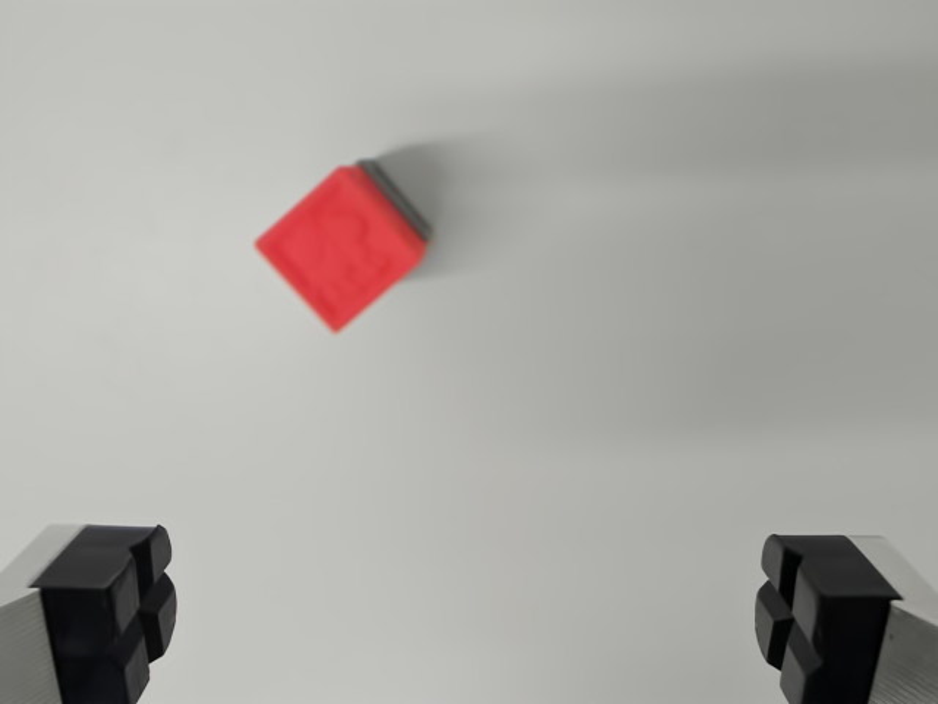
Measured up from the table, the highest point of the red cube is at 10.3 cm.
